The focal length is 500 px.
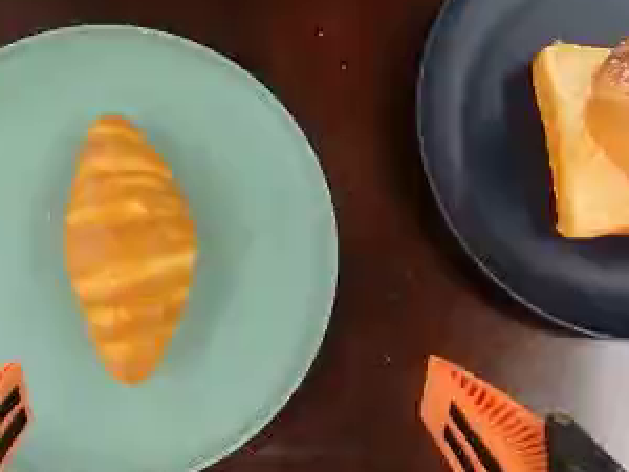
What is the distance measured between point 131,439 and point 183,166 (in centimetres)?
15.3

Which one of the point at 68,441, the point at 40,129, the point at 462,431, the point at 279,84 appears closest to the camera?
the point at 462,431

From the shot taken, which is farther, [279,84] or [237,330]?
[279,84]

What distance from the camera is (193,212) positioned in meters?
0.275

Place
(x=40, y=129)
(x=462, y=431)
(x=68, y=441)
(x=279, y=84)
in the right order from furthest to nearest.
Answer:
(x=279, y=84)
(x=40, y=129)
(x=68, y=441)
(x=462, y=431)

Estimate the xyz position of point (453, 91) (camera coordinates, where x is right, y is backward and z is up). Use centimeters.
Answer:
(7.8, -31.2, 8.1)

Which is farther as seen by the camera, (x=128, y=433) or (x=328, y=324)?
(x=328, y=324)

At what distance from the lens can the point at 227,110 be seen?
0.281 meters

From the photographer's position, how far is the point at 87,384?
0.250 meters

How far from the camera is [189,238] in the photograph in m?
0.251

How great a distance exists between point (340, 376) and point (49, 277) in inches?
6.82

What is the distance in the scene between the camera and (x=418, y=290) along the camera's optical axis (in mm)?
301

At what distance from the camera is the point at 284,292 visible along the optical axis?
0.274 metres

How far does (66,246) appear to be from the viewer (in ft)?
0.772

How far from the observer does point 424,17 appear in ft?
1.072

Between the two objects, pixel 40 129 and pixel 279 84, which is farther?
pixel 279 84

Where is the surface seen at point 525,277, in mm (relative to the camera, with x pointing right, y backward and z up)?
(117, -304, -26)

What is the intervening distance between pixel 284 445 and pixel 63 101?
0.230m

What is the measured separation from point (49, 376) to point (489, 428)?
21.8cm

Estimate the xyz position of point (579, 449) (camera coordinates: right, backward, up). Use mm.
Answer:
(63, -127, -52)

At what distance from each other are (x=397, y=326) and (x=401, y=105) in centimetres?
13.0

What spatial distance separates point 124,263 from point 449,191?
7.21 inches

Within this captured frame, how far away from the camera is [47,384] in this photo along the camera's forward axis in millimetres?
246
